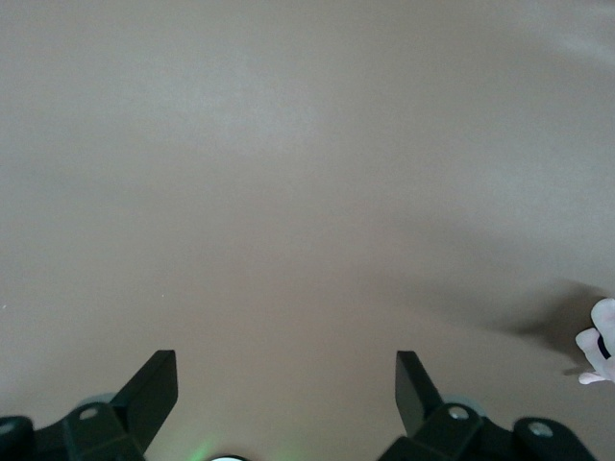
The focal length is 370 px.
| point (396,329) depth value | 62.3 cm |
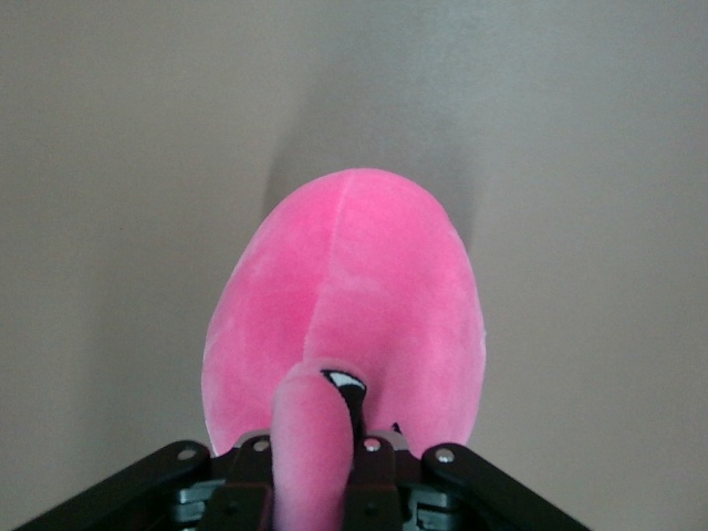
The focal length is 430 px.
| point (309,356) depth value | 15.5 cm |
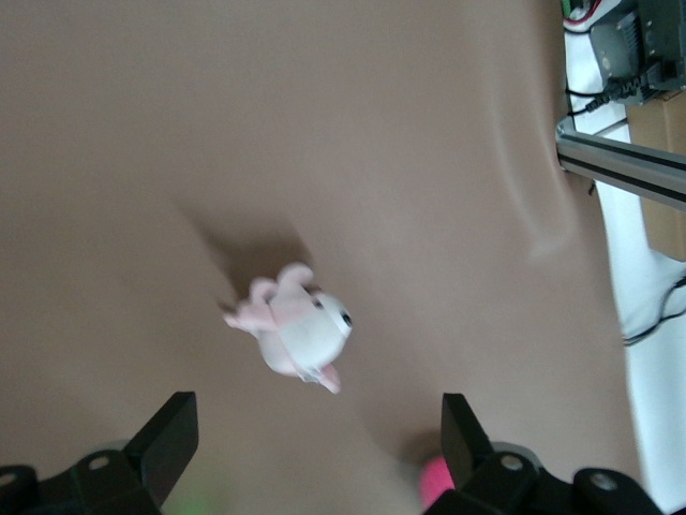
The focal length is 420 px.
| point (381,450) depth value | 80.3 cm |
